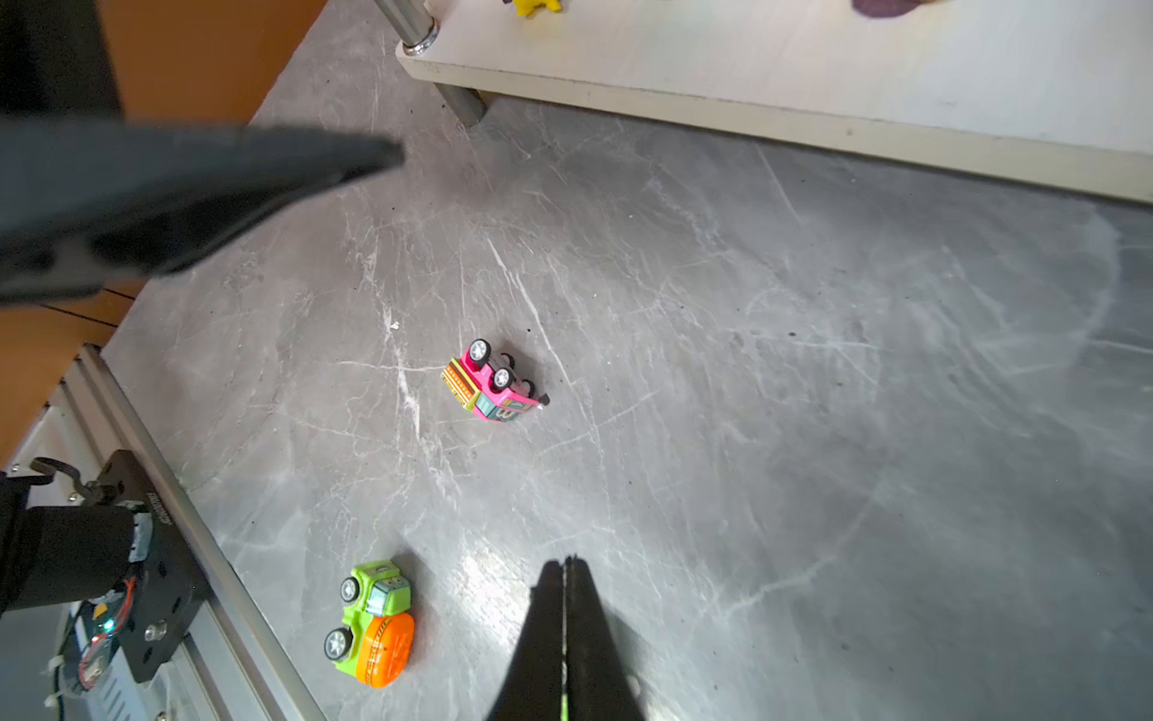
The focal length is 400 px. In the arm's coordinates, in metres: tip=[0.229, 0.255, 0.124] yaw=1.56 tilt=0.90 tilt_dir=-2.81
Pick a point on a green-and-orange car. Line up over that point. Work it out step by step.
Green-and-orange car: pixel (371, 623)
Where the gripper would land: (650, 545)
Error right in the image: about -0.143 m
Error up in the image: about -0.037 m
Image right, in the arm's axes = (cos(yaw), sin(yaw)) = (cos(1.56), sin(1.56)) = (0.011, 1.000)
Image up, in the arm's axes = (-sin(yaw), cos(yaw)) = (-1.000, 0.011)
Move = error right * image right + error up * image up = -0.143 * (0.011, 1.000) + (-0.037) * (-1.000, 0.011) = (0.035, -0.143) m
Target = tip + move = (0.229, 0.255) + (0.035, -0.143) = (0.264, 0.112) m
Distance to move = sqrt(0.035^2 + (-0.143)^2) = 0.147 m
Already lined up (within 0.02 m)? 0.147 >= 0.02, so no
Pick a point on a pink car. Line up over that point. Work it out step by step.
Pink car: pixel (493, 383)
Where the gripper would land: (650, 545)
Error right in the image: about -0.075 m
Error up in the image: about 0.076 m
Image right, in the arm's axes = (cos(yaw), sin(yaw)) = (cos(1.56), sin(1.56)) = (0.011, 1.000)
Image up, in the arm's axes = (-sin(yaw), cos(yaw)) = (-1.000, 0.011)
Move = error right * image right + error up * image up = -0.075 * (0.011, 1.000) + 0.076 * (-1.000, 0.011) = (-0.077, -0.074) m
Target = tip + move = (0.229, 0.255) + (-0.077, -0.074) = (0.152, 0.181) m
Distance to move = sqrt((-0.077)^2 + (-0.074)^2) = 0.107 m
Already lined up (within 0.02 m)? 0.107 >= 0.02, so no
